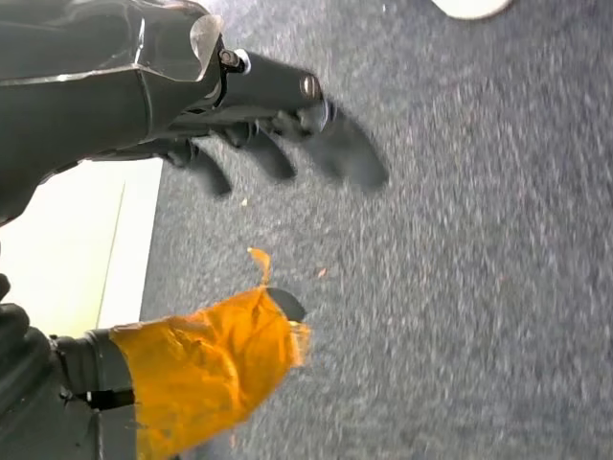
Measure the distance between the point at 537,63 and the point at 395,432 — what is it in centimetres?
53.9

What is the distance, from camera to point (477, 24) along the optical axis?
0.657m

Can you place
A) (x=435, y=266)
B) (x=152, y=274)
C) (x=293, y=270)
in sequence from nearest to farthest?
(x=435, y=266), (x=293, y=270), (x=152, y=274)

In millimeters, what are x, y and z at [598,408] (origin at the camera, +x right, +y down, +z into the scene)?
(290, 178, 426)

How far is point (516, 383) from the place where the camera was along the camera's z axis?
478 mm

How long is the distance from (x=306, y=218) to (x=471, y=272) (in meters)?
0.318

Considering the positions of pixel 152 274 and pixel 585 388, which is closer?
pixel 585 388

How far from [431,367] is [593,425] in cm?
17.3

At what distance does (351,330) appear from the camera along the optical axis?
64.2 cm

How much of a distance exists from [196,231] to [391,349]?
0.577 m

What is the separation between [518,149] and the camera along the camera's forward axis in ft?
1.869

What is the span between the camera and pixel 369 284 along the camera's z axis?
650 mm

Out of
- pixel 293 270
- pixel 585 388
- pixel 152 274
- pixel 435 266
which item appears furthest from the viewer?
pixel 152 274

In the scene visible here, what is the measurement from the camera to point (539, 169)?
544 mm

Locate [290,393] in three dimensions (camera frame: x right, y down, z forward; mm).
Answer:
(-27, 267, 676)

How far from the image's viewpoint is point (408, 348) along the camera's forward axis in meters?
0.574

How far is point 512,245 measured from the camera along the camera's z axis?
1.750 feet

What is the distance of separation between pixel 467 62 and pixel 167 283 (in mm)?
809

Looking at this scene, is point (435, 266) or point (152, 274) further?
point (152, 274)

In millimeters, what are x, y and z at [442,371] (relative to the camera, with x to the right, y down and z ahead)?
(172, 179, 534)

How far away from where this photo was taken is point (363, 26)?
0.823m

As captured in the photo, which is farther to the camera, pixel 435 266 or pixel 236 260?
pixel 236 260

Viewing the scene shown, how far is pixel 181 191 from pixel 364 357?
0.654 m
